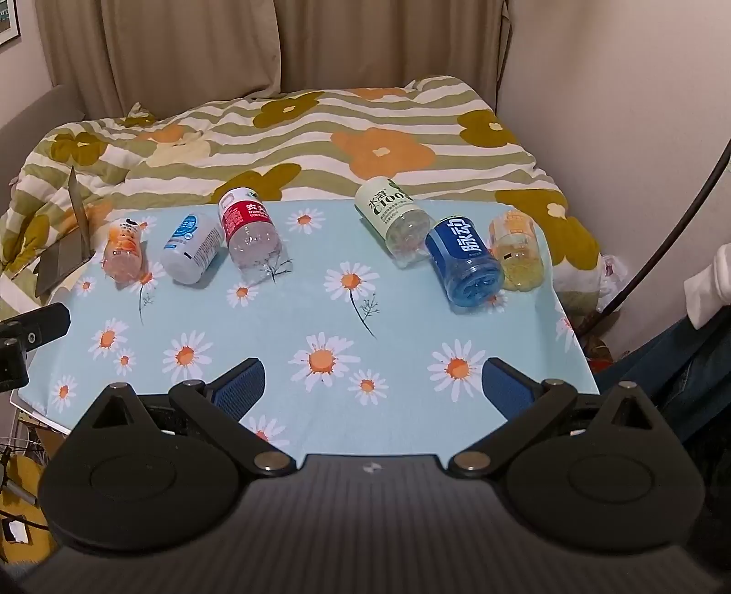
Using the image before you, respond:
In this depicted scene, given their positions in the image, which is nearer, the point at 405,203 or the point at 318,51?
the point at 405,203

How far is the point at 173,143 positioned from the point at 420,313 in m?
1.088

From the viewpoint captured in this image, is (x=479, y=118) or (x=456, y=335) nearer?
(x=456, y=335)

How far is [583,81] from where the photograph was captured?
0.718 m

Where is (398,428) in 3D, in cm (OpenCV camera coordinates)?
(2.4, 12.9, 27.7)

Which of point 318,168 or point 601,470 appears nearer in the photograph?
point 601,470

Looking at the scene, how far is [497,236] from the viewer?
37.2 centimetres

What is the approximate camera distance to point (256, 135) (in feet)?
3.362

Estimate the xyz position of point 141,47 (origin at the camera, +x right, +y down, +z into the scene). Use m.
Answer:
(-1.062, -1.079, 1.024)

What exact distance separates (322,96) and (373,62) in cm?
38.5

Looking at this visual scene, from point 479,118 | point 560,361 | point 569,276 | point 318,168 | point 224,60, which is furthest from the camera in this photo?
point 224,60

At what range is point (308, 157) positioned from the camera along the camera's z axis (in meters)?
0.822

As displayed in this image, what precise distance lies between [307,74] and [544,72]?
39.35 inches

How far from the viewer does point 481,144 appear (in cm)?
92.0

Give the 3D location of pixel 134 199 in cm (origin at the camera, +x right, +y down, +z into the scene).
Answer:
(-71.7, -24.4, 83.2)

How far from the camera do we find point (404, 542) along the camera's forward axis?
3.7 cm

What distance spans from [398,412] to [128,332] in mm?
328

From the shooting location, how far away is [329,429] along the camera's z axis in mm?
277

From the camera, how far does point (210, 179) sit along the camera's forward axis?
2.858 ft

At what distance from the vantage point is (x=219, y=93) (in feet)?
4.110

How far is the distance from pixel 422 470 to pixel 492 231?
0.374 metres

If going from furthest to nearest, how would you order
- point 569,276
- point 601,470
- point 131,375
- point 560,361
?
point 569,276 > point 131,375 > point 560,361 > point 601,470

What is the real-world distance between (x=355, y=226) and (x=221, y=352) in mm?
233
